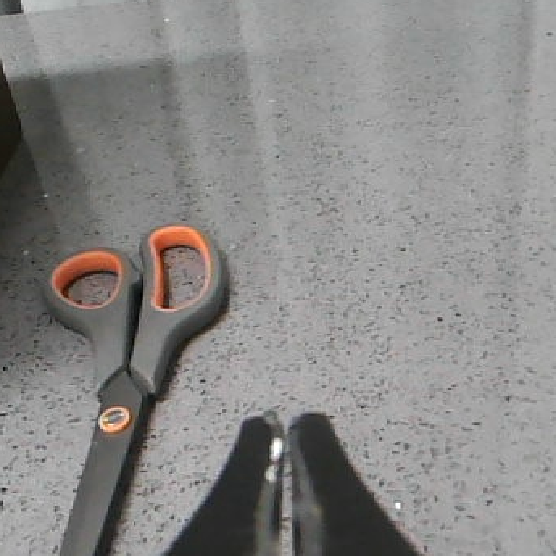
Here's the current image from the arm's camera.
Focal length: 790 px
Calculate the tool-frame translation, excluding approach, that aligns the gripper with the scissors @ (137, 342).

5.4 cm to the left and 6.3 cm down.

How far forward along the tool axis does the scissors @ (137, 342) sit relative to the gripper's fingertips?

16.9 cm.

